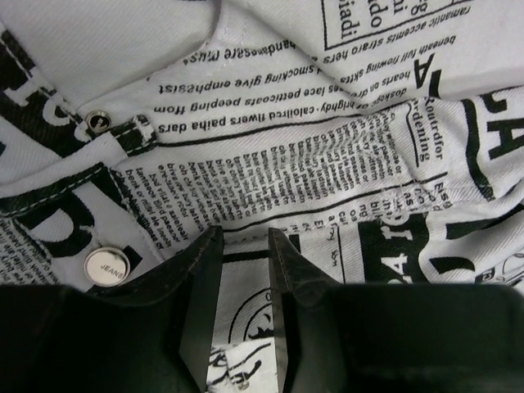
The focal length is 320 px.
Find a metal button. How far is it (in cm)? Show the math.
Position in the image: (106, 264)
Edge pixels: (84, 266), (130, 266)
Size in the image = 130 - 84 = 46 px
True size ~ 1.9 cm
Distance from the camera = focal length * true size / size in the image = 320 * 1.9 / 46 = 13.2 cm
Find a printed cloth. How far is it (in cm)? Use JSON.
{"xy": [311, 164], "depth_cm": 14.7}
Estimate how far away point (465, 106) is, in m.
0.154
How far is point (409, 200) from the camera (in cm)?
16.2
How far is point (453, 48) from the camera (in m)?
0.142
